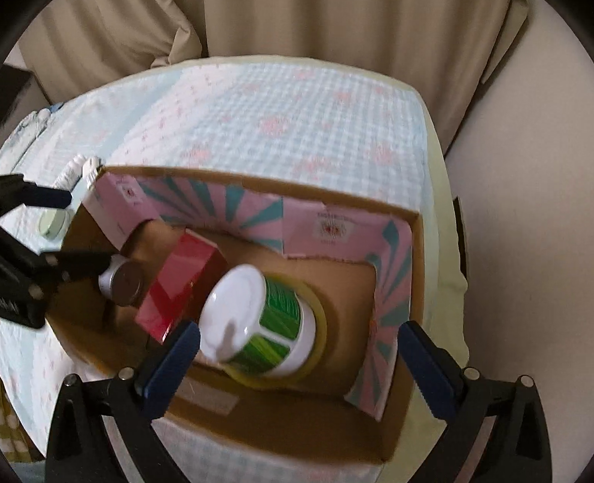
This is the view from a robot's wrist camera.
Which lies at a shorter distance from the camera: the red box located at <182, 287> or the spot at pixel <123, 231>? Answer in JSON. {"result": "red box located at <182, 287>"}
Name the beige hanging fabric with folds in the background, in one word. curtain
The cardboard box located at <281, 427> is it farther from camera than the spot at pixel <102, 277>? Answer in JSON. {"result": false}
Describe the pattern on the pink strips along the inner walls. teal rays or stripes
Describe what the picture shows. A robot gripper is positioned over an open box holding a red box, a white and green container and a few other items, on a surface covered with patterned fabric.
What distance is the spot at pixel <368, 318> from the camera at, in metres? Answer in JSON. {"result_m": 0.206}
